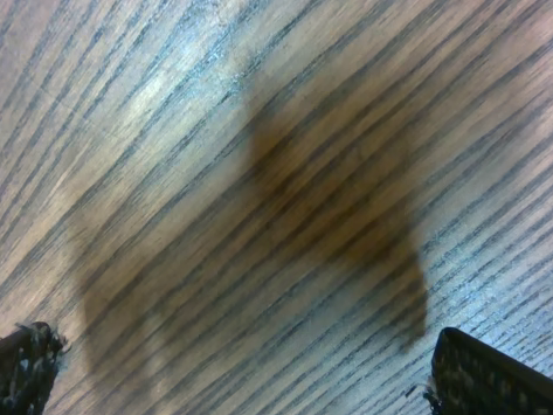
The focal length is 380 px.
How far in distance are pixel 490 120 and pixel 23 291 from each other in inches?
5.32

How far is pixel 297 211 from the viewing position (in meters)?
0.099

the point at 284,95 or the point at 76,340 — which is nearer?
the point at 284,95

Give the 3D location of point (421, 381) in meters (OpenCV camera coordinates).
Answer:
(0.041, 0.050, 0.111)

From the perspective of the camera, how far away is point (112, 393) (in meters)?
0.118

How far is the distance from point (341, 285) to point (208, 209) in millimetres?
41

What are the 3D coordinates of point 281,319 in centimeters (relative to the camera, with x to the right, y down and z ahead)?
(0.1, 3.2, 10.7)

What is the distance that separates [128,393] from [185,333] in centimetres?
3.1

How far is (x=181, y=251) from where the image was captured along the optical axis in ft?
0.338

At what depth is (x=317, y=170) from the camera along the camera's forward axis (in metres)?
0.095

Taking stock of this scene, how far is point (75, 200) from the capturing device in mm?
100

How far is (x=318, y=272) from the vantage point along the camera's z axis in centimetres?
10.3

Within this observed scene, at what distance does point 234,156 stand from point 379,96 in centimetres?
3.7

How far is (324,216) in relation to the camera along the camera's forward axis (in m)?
0.099

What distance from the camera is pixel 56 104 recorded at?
0.307 ft

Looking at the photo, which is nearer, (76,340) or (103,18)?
(103,18)

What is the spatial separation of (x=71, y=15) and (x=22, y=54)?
0.054 feet

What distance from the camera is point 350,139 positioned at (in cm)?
9.3

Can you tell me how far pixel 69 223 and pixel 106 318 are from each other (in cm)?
3.1

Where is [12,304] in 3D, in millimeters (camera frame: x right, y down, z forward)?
(-81, 30, 111)

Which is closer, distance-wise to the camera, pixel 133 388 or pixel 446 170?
pixel 446 170
